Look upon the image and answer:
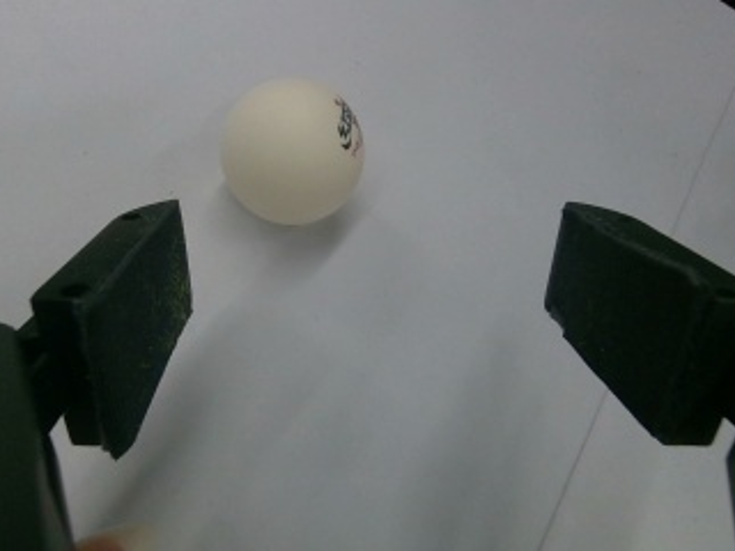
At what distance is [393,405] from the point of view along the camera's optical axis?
0.14 metres

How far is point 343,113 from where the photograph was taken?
0.419 ft

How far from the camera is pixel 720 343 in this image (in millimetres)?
76

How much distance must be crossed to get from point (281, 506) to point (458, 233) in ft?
0.33

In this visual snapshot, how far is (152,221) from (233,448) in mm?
60

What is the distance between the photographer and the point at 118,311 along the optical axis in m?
0.07

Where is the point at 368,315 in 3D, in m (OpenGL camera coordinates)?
(0.000, -0.012, -0.146)

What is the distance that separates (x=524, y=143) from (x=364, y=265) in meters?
0.09

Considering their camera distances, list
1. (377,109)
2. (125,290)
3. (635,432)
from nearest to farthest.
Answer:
(125,290) < (635,432) < (377,109)

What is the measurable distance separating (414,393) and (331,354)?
26 mm

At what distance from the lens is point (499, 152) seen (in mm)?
193

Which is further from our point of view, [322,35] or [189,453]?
[322,35]

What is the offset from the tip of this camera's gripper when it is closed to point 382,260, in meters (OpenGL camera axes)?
(0.006, 0.000, -0.048)

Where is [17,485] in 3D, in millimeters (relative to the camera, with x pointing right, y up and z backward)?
(-34, -21, -46)

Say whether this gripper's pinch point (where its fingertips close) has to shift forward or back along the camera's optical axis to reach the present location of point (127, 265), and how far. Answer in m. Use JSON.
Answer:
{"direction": "back", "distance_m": 0.030}

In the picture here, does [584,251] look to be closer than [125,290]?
No

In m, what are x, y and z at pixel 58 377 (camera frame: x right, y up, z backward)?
(-0.046, -0.015, -0.071)

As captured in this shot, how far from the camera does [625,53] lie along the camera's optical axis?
9.87 inches

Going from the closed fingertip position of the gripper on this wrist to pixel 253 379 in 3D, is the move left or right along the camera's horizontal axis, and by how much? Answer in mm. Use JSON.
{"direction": "left", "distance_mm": 28}

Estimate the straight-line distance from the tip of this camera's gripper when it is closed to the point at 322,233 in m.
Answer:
0.05

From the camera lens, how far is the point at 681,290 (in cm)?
7.8

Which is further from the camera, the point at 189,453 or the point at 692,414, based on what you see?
the point at 189,453

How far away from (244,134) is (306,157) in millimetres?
17

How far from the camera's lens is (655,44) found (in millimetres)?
263

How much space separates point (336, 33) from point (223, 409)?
0.497ft

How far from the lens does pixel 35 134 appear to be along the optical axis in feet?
0.46

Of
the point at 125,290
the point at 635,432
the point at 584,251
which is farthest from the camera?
the point at 635,432
